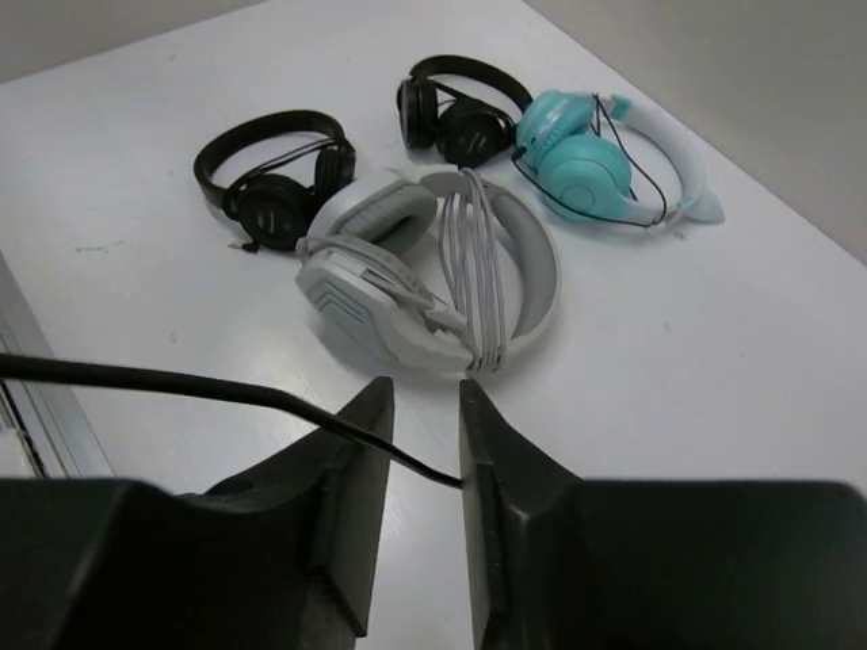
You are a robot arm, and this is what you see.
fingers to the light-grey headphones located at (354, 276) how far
24.2cm.
